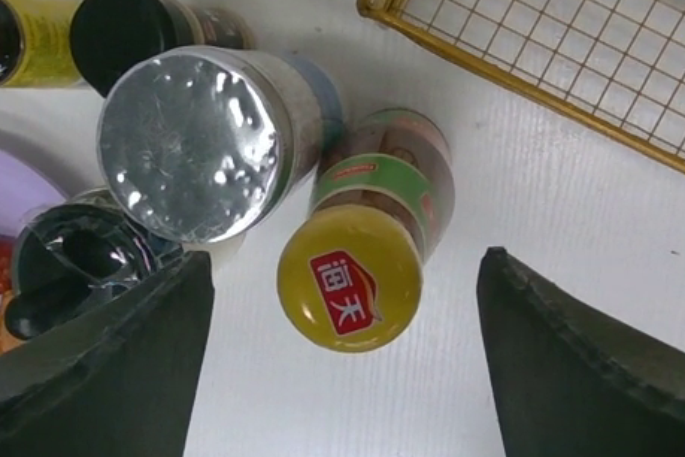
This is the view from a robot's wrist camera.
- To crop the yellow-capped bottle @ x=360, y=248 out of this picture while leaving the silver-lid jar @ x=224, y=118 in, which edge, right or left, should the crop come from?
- right
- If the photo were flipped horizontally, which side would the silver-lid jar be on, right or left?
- right
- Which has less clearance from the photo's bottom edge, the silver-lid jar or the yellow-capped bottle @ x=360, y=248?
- the yellow-capped bottle
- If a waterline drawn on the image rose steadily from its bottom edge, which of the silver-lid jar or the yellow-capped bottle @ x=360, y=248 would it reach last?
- the silver-lid jar
